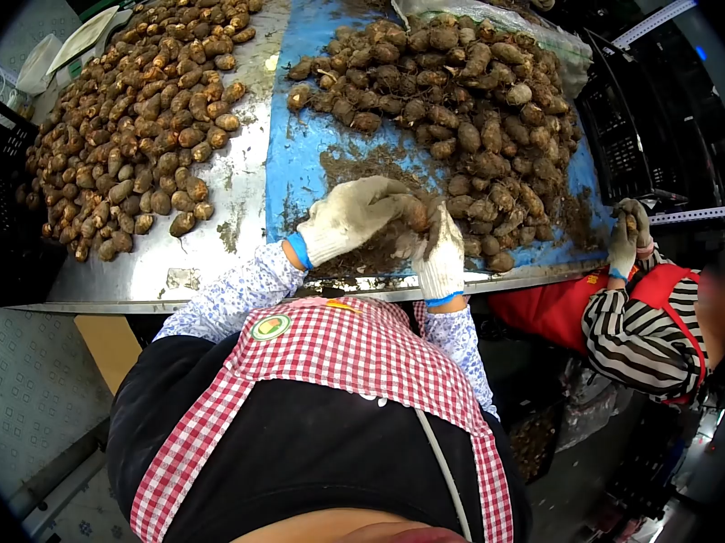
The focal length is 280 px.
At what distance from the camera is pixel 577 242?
1.976 ft

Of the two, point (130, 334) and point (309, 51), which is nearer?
point (309, 51)

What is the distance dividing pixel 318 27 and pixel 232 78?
10.04 inches

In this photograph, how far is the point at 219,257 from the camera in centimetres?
46.8

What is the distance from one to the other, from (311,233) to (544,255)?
1.884ft

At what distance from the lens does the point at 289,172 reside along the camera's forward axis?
19.28 inches

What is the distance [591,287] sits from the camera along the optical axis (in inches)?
21.96

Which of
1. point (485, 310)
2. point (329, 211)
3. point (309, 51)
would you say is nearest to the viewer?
point (329, 211)

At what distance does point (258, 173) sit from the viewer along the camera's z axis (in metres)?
0.484

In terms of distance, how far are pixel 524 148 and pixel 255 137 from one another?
524 millimetres

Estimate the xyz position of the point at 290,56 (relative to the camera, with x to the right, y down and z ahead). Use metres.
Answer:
(-0.164, -0.494, 0.485)

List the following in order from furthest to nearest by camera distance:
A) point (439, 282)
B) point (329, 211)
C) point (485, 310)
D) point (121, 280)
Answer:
point (485, 310), point (121, 280), point (439, 282), point (329, 211)

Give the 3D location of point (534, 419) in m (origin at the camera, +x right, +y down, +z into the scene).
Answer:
(0.913, 0.792, 1.123)

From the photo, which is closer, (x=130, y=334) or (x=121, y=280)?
(x=121, y=280)

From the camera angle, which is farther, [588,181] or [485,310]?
[485,310]

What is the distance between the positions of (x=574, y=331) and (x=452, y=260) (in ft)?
1.710

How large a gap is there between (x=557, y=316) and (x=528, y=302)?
137mm

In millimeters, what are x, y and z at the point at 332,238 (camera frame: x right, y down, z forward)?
(-35, -37, 316)

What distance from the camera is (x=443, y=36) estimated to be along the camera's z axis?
0.328m

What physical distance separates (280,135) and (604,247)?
3.105ft

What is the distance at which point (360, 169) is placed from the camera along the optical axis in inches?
19.97

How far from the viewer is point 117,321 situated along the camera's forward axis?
1.832 feet

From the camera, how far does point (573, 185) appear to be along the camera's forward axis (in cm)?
61.3
